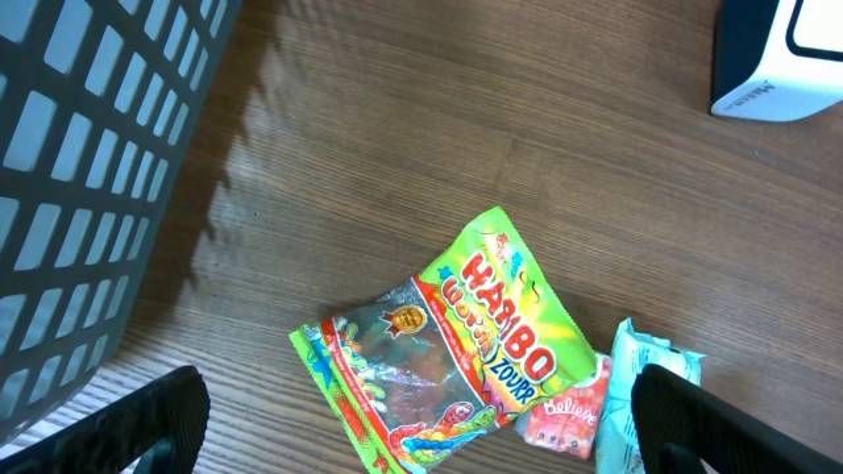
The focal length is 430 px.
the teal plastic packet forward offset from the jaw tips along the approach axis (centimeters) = 17.0
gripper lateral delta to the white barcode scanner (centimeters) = right: 25.7
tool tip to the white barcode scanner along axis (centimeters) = 25.5
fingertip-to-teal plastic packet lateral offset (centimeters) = right: 15.7
